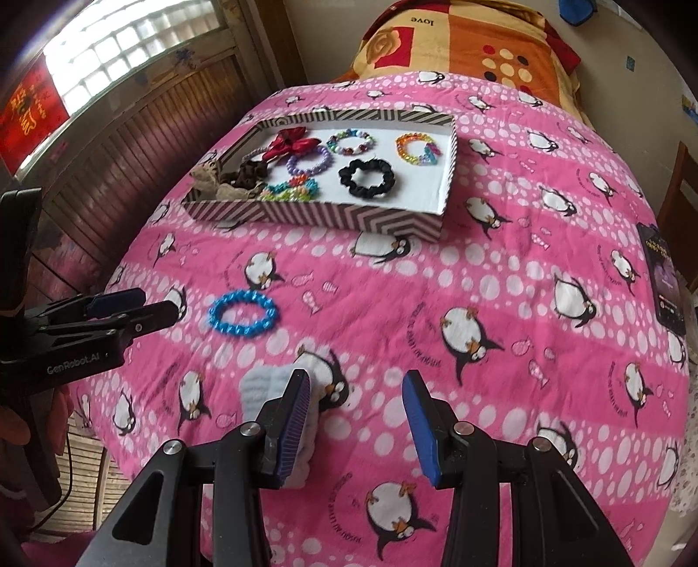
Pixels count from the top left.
Measured from the camera, point column 555, row 309 is 7.2 in away.
By my estimate, point column 164, row 424 is 7.6 in from the camera.
Checking point column 564, row 346 against point column 319, row 107, the one with less depth is point column 564, row 346.
Point column 281, row 310 is at a depth of 8.9 in.
